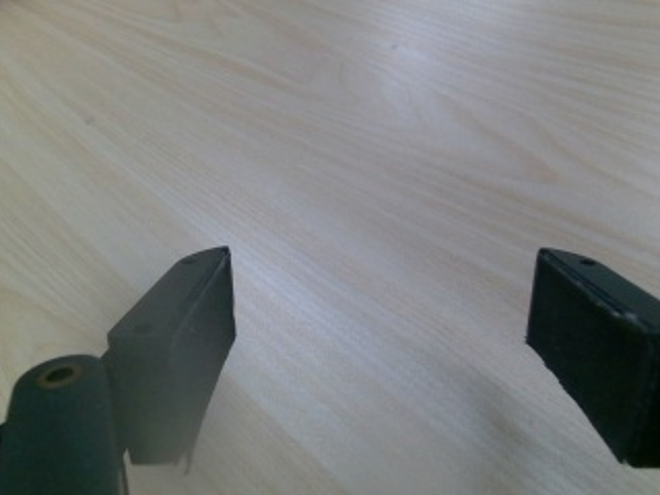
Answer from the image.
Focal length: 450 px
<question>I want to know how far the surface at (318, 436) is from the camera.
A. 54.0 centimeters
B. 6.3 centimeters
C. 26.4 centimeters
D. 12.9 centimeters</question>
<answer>D</answer>
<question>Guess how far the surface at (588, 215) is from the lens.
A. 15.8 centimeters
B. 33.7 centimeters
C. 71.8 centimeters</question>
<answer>A</answer>
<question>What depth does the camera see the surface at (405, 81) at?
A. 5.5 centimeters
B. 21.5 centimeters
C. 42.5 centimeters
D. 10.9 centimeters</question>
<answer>B</answer>
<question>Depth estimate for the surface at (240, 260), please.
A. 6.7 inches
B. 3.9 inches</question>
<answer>A</answer>
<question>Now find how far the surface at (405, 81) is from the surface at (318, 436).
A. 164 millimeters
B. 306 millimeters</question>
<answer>A</answer>
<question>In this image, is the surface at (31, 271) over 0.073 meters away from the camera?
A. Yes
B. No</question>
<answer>A</answer>
